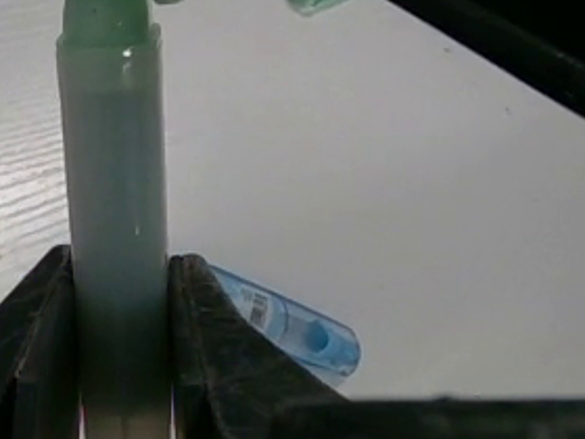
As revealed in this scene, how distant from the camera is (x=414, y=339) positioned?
358mm

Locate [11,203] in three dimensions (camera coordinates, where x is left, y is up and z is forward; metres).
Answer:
(0.101, 0.005, 0.284)

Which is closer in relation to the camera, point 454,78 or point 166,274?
point 166,274

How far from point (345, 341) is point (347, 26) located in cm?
16.3

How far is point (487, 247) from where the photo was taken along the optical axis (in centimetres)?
40.0

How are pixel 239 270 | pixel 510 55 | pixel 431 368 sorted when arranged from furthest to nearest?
1. pixel 431 368
2. pixel 239 270
3. pixel 510 55

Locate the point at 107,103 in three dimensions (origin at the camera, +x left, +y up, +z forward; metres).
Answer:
(0.024, 0.015, 0.105)

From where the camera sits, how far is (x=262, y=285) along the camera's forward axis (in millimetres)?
328

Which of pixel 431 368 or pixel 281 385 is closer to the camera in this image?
pixel 281 385

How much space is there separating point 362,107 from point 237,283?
12.4 centimetres

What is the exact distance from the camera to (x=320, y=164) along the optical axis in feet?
1.20

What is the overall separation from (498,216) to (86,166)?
1.074 ft

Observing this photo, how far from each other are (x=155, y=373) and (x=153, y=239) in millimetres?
31

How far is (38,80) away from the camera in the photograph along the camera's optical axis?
307 mm

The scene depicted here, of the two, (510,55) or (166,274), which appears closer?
(510,55)

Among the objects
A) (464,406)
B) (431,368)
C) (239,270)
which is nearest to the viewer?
(464,406)

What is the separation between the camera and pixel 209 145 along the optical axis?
339 mm

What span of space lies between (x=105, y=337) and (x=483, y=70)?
0.37 metres

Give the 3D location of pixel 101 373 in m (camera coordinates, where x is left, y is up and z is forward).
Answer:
(0.025, -0.020, 0.107)

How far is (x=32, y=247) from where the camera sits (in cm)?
28.3

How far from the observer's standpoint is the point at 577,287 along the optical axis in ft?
1.38

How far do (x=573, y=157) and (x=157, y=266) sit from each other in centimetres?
37.9

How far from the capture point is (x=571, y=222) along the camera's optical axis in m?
0.44
